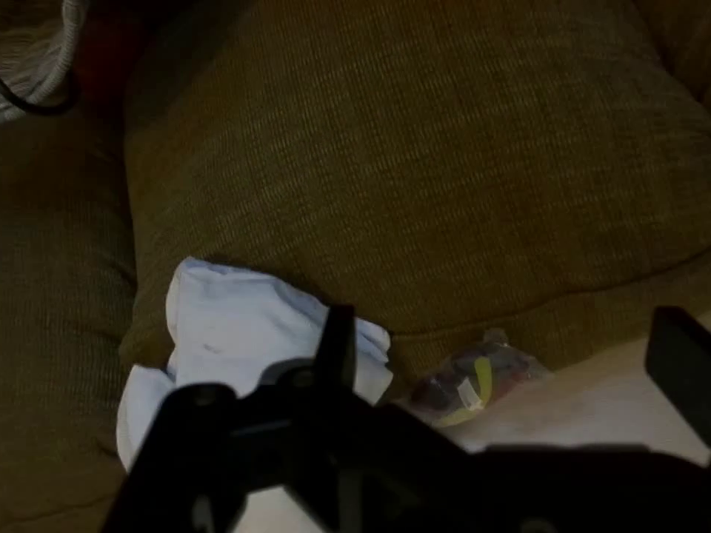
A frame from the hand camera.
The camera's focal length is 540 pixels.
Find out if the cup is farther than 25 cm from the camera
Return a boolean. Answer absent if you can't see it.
absent
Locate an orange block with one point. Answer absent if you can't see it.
absent
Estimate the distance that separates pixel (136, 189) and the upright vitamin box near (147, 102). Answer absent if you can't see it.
absent
